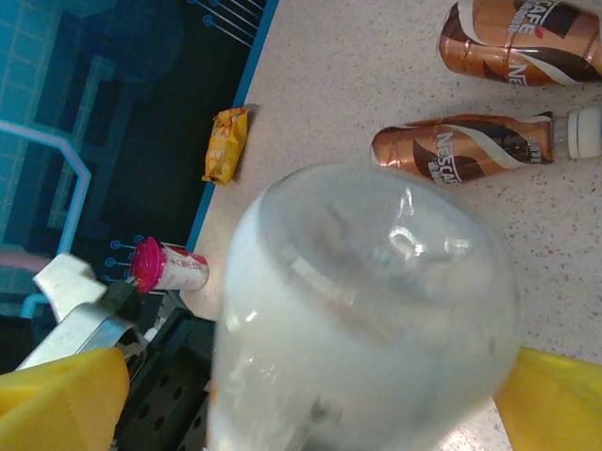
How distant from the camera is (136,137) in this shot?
25.94 inches

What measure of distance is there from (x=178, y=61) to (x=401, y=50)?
425mm

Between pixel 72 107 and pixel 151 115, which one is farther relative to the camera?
pixel 151 115

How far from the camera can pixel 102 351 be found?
0.280ft

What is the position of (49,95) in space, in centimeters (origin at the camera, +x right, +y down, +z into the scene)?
(-39.0, -20.1, 57.1)

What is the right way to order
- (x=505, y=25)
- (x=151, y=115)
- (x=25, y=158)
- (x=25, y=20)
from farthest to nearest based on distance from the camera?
(x=151, y=115), (x=25, y=158), (x=25, y=20), (x=505, y=25)

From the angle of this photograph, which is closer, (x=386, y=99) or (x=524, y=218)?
(x=524, y=218)

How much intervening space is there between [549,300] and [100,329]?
0.915 feet

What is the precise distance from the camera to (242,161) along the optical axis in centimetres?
64.3

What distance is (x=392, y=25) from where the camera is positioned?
432 millimetres

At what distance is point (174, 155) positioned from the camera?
0.707 m

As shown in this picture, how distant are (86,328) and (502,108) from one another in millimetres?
337

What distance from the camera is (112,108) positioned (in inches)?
24.57

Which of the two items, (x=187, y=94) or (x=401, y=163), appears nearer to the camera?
(x=401, y=163)

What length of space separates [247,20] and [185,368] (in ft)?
2.289

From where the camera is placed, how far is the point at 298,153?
522 millimetres

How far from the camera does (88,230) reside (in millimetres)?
659

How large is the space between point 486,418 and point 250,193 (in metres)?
0.440

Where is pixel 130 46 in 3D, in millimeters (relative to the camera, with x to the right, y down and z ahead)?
(-283, -297, 612)

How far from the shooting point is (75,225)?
2.117 feet

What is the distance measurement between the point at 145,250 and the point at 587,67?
1.954ft

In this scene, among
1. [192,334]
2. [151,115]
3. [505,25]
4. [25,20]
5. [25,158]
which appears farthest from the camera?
[151,115]

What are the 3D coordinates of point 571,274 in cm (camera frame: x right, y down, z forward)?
(18.7, 3.4, 25.2)
